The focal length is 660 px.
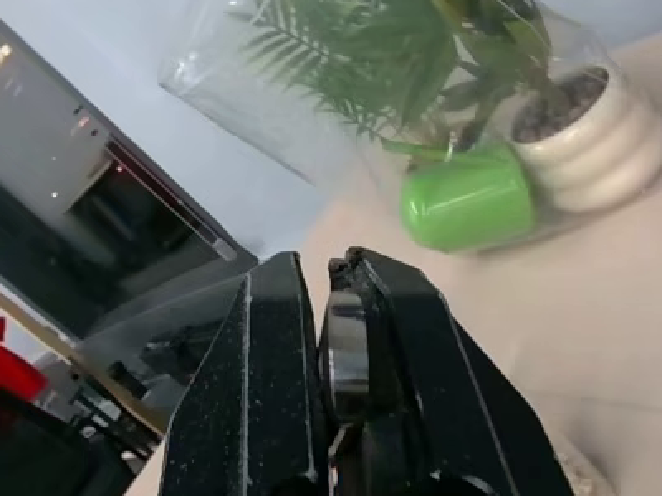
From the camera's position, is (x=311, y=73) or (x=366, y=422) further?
(x=311, y=73)

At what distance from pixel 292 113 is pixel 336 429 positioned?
16.41 inches

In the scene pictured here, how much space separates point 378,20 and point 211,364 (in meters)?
0.369

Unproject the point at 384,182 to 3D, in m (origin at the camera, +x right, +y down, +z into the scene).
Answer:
(0.040, -0.051, 0.506)

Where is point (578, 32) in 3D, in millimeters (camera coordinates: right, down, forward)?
(161, -142, 440)

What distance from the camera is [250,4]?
1.292 feet

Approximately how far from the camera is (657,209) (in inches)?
17.93

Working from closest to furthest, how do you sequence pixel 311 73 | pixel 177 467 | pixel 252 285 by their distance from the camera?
pixel 177 467, pixel 252 285, pixel 311 73

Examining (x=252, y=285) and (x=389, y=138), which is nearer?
(x=252, y=285)

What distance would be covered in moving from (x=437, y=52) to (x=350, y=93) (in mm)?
67

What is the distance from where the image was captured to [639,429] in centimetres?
35.4

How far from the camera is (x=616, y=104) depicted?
44.4cm

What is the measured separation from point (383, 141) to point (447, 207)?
66 mm

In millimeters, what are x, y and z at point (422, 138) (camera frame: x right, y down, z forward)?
(63, -77, 458)

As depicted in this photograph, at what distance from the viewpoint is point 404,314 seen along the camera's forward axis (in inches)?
2.99

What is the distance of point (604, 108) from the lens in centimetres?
44.4

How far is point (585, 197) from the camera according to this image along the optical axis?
1.546ft

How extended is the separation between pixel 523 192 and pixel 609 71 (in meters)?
0.096

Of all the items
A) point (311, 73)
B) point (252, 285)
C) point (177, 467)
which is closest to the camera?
point (177, 467)

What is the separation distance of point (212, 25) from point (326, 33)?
0.074 meters

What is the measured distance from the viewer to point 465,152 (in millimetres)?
462

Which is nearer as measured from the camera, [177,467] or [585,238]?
[177,467]

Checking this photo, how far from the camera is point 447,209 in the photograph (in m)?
0.479
